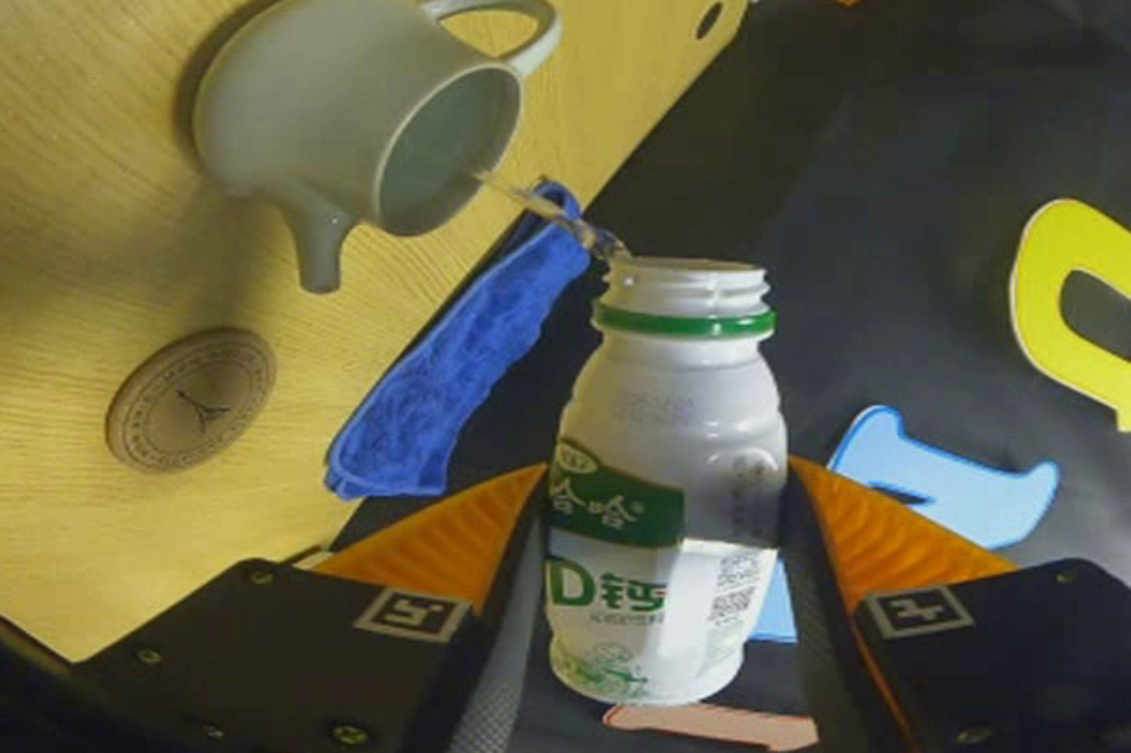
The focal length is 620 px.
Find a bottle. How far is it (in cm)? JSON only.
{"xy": [669, 468], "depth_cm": 11.7}
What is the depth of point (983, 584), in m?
0.077
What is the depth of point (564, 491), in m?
0.126
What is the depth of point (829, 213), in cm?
65.1
